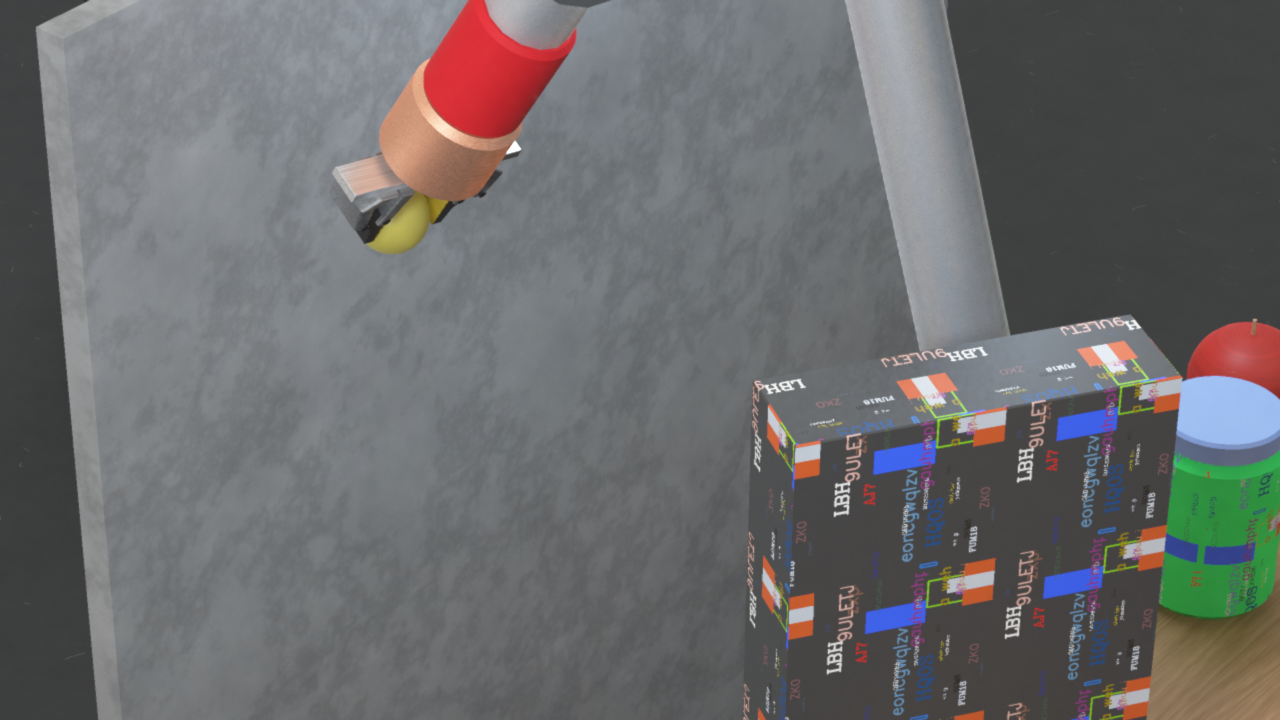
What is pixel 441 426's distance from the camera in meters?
2.283

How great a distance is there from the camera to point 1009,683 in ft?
6.046

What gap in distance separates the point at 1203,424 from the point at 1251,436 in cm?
2.8

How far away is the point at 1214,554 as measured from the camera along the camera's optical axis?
6.863 feet

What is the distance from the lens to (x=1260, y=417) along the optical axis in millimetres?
2080

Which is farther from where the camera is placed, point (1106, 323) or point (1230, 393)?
point (1230, 393)

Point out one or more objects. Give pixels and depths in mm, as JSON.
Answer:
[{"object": "jar", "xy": [1223, 500], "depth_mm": 2072}]

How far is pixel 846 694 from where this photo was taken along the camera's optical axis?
1812 mm

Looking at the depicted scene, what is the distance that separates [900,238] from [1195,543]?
1.112ft

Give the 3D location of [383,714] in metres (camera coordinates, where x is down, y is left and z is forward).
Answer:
(0.224, 0.162, 2.344)

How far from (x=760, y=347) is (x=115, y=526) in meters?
0.634

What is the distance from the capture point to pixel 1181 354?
12.619ft

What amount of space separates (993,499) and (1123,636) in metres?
0.126

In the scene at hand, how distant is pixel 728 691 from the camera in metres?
2.699

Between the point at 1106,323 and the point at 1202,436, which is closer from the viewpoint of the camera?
the point at 1106,323

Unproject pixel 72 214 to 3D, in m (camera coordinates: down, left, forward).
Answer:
(-0.076, 0.298, 1.948)

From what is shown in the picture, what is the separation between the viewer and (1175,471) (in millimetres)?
2075
